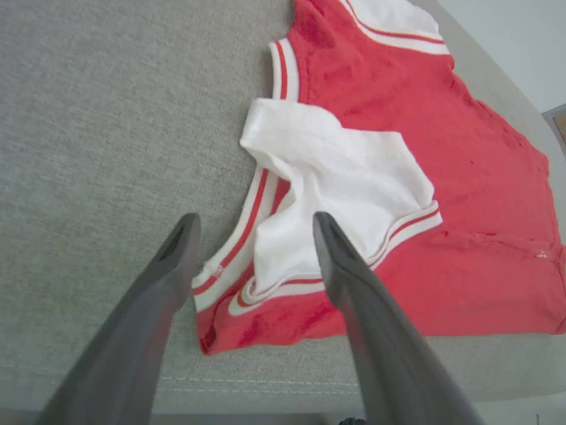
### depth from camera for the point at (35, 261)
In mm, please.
101

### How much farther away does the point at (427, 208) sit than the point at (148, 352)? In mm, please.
143

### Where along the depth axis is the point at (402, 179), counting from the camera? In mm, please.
198

